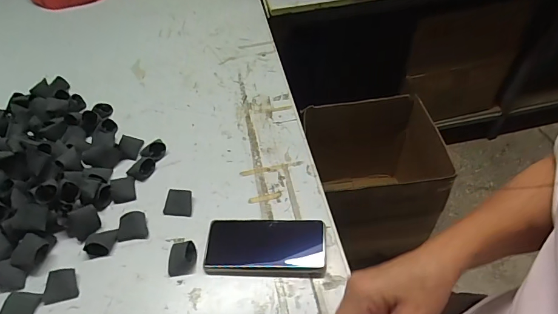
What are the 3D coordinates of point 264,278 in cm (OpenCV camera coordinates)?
(-1.9, 15.7, 47.2)

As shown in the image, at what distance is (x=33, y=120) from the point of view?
2.123ft

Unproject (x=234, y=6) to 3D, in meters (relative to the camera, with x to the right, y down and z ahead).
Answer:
(-0.108, -0.365, 0.884)

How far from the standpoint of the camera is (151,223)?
0.54 m

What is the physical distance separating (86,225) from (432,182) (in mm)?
792

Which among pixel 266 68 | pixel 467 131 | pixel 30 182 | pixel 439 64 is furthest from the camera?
pixel 467 131

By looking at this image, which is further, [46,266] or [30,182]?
[30,182]

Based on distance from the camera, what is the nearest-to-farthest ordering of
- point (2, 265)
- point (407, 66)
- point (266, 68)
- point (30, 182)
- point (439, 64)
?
point (2, 265)
point (30, 182)
point (266, 68)
point (439, 64)
point (407, 66)

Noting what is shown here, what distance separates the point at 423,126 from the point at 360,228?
428mm

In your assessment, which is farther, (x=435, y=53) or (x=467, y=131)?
(x=467, y=131)

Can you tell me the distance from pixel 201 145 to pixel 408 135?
0.86 metres

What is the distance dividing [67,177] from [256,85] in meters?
0.37

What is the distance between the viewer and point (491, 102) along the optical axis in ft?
4.55

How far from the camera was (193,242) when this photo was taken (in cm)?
50.7

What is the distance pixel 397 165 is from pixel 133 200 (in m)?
1.04

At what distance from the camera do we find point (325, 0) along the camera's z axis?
88.4 cm

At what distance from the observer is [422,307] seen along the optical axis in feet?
0.92

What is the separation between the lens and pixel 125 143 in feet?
2.04

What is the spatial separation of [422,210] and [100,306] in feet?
2.78

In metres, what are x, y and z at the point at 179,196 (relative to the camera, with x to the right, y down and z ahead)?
(-0.149, 0.059, 0.547)

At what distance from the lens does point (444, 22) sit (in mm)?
1067

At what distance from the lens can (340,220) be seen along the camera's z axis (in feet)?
3.45

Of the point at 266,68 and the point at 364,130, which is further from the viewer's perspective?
the point at 364,130
